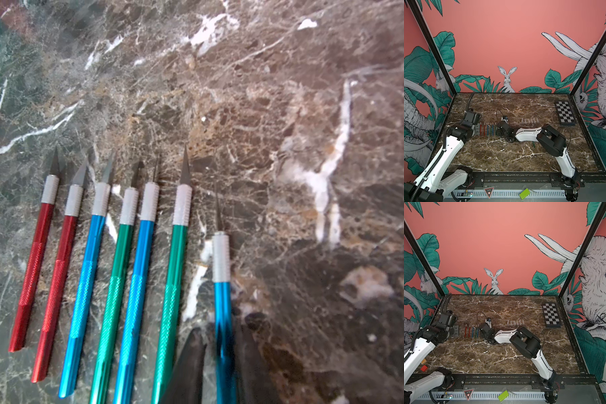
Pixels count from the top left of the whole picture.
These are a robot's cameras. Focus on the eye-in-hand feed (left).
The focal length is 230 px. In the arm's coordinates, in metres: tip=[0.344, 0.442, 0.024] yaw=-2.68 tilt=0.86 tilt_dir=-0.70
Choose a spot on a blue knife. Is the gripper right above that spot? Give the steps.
Blue knife: pixel (220, 300)
Spot straight below the gripper: (221, 335)
Error right in the picture ≈ 0.000 m
Error up in the picture ≈ 0.013 m
Picture right, in the arm's axes = (cos(yaw), sin(yaw)) = (cos(-2.68), sin(-2.68)) = (-0.895, -0.445)
Picture up, in the arm's axes = (-sin(yaw), cos(yaw)) = (0.445, -0.895)
Move = error right × picture right + error up × picture up = 0.000 × (-0.895, -0.445) + 0.013 × (0.445, -0.895) = (0.006, -0.012) m
Target = tip + move = (0.344, 0.442) + (0.006, -0.012) = (0.350, 0.430) m
Length of the move = √(0.006² + (-0.012)²) = 0.013 m
Lined up (within 0.02 m)? 0.013 < 0.02, so yes
